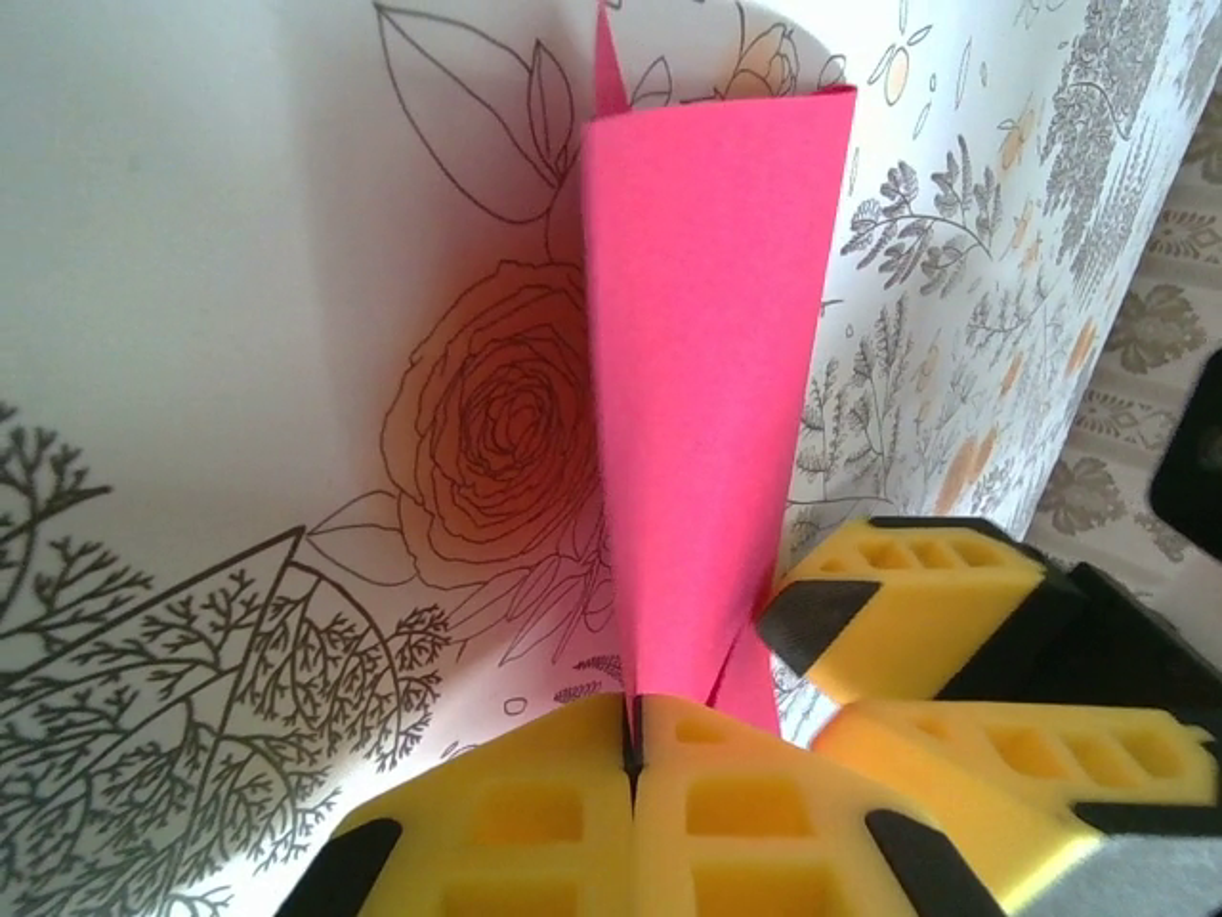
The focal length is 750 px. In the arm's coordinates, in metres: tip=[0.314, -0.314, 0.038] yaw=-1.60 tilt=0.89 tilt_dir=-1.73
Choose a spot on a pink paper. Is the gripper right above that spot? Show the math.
Pink paper: at (711, 199)
Spot straight below the gripper: (512, 653)
Error right in the picture ≈ 0.036 m
Error up in the picture ≈ 0.057 m
Picture right, in the arm's axes = (cos(yaw), sin(yaw)) = (cos(-1.60), sin(-1.60)) = (-0.029, -1.000)
Picture up, in the arm's axes = (-sin(yaw), cos(yaw)) = (1.000, -0.029)
Move = error right × picture right + error up × picture up = 0.036 × (-0.029, -1.000) + 0.057 × (1.000, -0.029) = (0.056, -0.038) m
New position = tip + move = (0.314, -0.314) + (0.056, -0.038) = (0.370, -0.352) m
Length of the move = √(0.056² + (-0.038)²) = 0.068 m
Lined up (within 0.02 m)? 0.068 ≥ 0.02, so no
